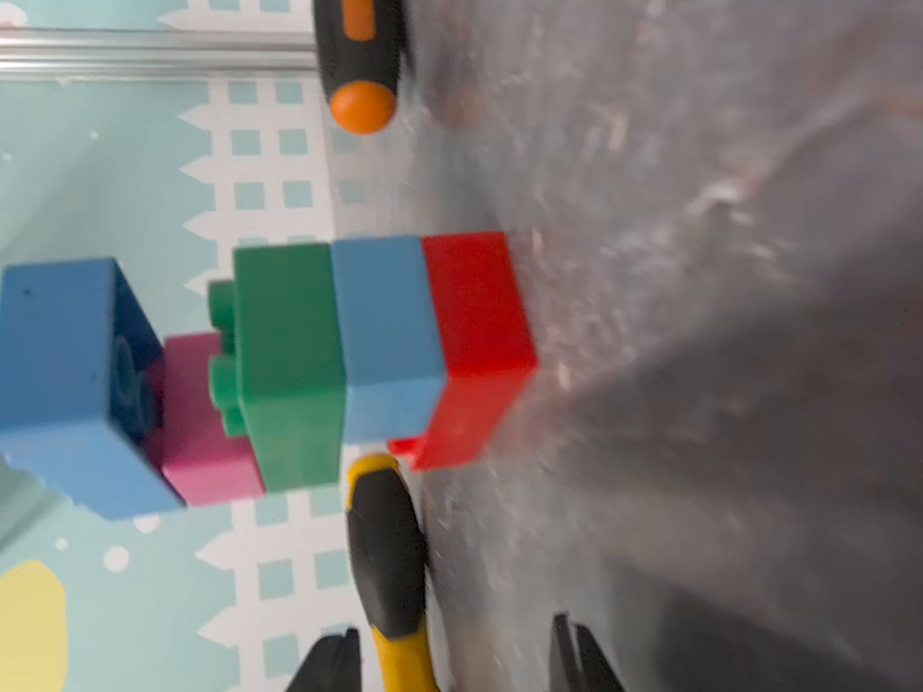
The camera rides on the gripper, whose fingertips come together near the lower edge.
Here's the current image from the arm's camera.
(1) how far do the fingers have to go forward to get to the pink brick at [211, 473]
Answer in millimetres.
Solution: 42 millimetres
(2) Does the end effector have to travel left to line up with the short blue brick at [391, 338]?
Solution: yep
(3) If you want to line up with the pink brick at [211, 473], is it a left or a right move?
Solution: left
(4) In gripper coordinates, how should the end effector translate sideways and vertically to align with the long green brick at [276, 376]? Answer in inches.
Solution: 1.3 inches left, 1.2 inches up
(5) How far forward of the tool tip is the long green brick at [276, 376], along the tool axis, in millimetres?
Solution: 33 millimetres
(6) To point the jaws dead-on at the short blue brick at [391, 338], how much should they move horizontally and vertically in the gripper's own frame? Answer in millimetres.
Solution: 12 millimetres left, 34 millimetres up
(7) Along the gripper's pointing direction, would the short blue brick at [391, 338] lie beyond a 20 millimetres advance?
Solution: yep
